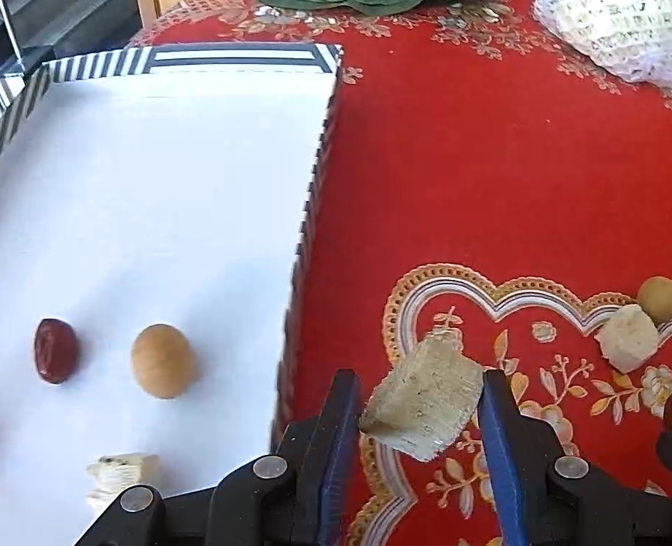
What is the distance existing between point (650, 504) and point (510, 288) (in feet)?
0.48

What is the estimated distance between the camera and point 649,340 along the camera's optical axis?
0.17 m

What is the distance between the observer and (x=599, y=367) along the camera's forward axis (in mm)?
177

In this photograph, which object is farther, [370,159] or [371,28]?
[371,28]

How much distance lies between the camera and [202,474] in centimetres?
15.4

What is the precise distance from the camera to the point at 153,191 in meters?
0.23

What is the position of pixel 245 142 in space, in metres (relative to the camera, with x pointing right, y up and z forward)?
(-0.053, 0.073, 0.243)

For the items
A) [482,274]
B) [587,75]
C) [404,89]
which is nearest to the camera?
[482,274]

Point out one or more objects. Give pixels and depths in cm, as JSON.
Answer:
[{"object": "tan round fruit", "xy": [162, 361], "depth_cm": 15.7}, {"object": "pale sugarcane chunk", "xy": [426, 410], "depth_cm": 10.4}, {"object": "date", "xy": [55, 349], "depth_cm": 16.3}]

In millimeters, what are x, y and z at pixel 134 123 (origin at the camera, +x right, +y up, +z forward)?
(-131, 93, 255)

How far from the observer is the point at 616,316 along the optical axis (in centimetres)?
17.3

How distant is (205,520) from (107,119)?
0.27 metres

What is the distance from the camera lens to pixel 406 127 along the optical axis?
0.26m

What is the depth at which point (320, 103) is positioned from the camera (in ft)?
0.85

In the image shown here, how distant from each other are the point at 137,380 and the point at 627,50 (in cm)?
40.2

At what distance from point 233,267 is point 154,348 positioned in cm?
5.8

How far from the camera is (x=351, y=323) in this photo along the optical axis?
191mm

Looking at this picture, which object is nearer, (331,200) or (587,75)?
(331,200)
